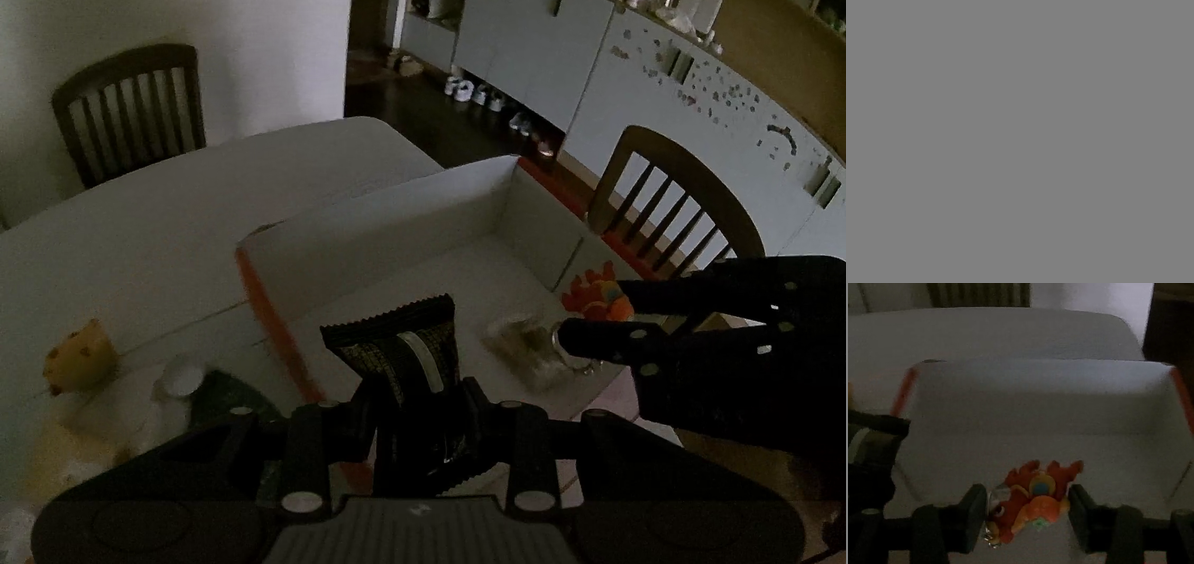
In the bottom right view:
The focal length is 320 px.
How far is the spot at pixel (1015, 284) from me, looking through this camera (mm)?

1179mm

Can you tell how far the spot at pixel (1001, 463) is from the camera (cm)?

36.9cm

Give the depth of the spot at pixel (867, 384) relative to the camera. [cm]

46.3cm

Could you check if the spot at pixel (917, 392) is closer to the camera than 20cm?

nope

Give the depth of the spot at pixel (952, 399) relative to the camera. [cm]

36.6cm

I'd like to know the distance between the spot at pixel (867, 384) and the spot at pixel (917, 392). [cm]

18.2cm

